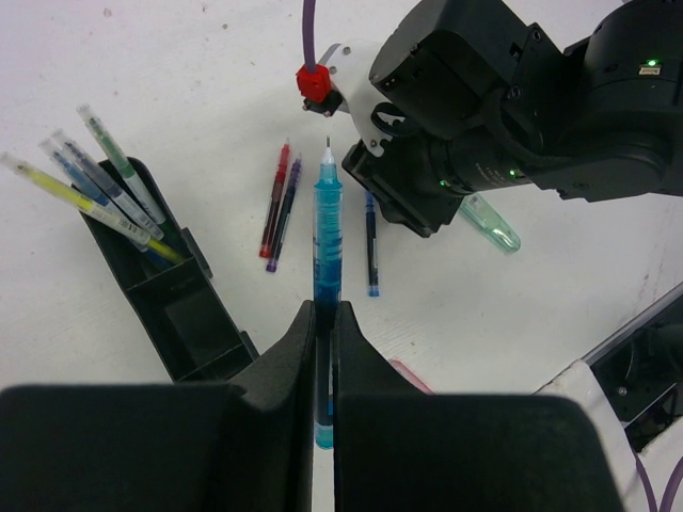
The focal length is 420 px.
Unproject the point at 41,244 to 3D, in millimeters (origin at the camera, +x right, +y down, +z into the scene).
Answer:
(-261, -12, 350)

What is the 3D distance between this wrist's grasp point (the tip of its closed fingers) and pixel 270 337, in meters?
0.250

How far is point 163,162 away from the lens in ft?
1.265

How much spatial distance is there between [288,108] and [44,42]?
0.226 metres

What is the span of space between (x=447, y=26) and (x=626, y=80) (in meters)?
0.080

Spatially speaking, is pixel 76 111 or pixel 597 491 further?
pixel 76 111

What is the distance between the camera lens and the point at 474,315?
44.1 cm

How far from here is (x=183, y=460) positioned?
3.1 centimetres

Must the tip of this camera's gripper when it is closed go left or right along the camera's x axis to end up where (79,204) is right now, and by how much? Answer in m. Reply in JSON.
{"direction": "left", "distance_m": 0.164}

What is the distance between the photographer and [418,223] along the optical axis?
34.5 centimetres

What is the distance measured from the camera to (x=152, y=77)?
39.5 centimetres

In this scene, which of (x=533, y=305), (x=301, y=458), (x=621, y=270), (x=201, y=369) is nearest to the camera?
(x=301, y=458)

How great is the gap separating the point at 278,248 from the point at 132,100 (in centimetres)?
19.4

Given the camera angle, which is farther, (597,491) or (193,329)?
(193,329)

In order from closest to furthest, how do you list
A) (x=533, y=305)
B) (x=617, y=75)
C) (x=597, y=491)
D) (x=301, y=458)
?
(x=597, y=491) → (x=301, y=458) → (x=617, y=75) → (x=533, y=305)

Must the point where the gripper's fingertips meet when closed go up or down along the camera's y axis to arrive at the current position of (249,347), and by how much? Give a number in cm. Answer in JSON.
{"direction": "down", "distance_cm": 3.8}

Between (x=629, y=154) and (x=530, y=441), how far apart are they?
0.185 meters

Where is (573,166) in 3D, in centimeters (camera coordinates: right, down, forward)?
(10.4, -4.3, 19.1)

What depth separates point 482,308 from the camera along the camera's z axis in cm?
44.4

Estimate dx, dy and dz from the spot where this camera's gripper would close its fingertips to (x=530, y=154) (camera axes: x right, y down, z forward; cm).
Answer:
(10.0, -7.7, 6.0)

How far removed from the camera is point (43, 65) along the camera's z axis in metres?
0.372

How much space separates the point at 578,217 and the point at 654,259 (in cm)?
12.1

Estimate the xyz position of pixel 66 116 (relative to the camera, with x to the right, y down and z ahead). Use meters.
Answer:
(-0.253, -0.128, 0.370)

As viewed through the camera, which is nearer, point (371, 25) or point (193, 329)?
point (193, 329)

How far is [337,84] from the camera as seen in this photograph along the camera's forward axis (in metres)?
0.282

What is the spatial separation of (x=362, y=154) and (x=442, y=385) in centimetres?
24.7

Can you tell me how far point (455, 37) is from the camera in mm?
186
